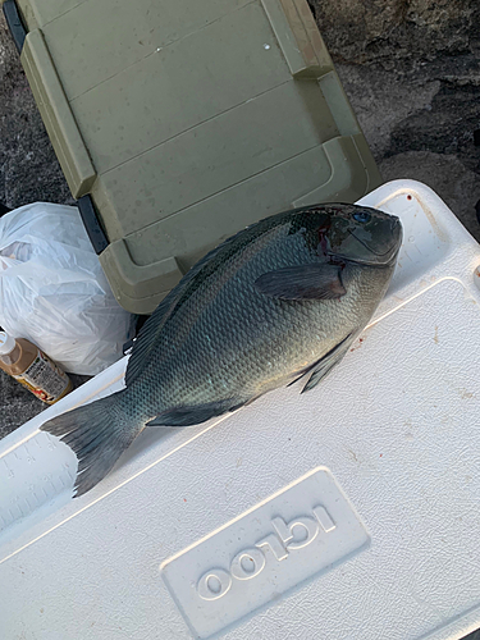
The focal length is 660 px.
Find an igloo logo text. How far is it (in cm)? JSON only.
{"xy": [266, 552], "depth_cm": 67.9}
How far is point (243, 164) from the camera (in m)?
0.77
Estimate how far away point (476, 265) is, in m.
0.67
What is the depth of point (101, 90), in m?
0.80
